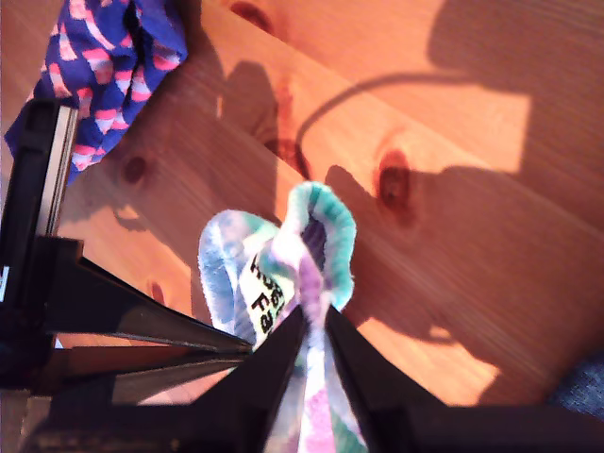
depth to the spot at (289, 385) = 3.7 inches
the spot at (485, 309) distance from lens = 6.2 inches
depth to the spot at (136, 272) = 11.8 inches
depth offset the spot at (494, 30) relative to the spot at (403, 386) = 2.5 inches
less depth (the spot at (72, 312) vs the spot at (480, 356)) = The spot at (72, 312)
